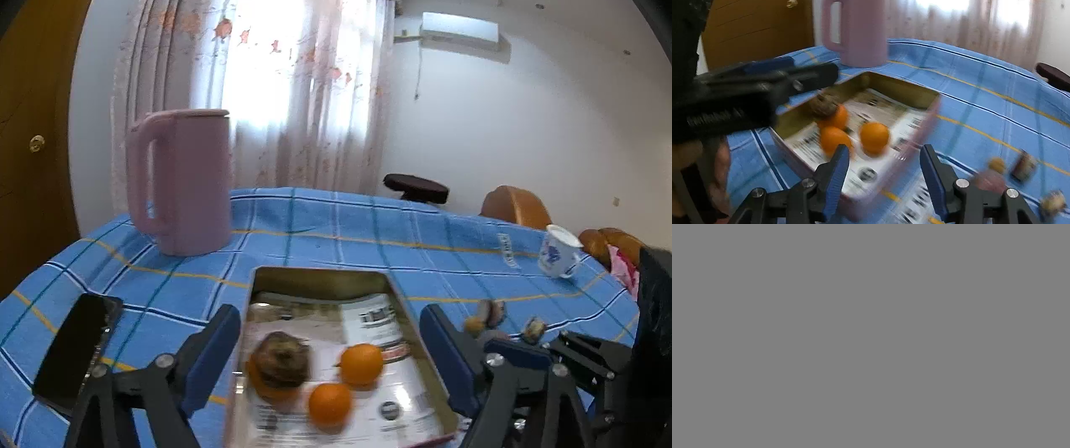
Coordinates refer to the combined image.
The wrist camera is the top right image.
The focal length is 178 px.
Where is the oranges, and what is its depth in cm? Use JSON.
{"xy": [874, 133], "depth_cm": 19.7}
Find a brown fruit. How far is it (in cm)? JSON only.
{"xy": [823, 104], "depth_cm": 20.1}
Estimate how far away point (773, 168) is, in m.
0.172
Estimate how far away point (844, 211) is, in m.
0.134
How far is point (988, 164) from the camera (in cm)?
17.8
